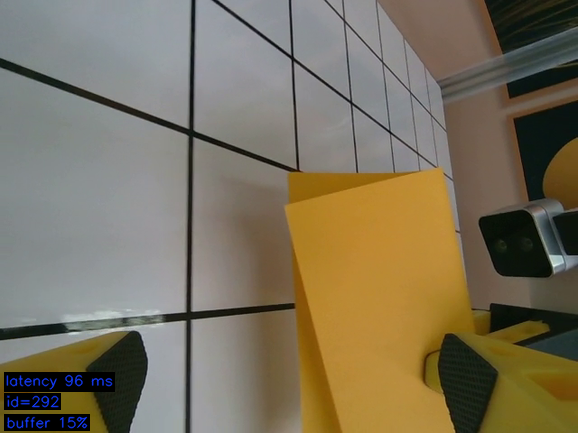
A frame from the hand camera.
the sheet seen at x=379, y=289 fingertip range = 8.4 centimetres
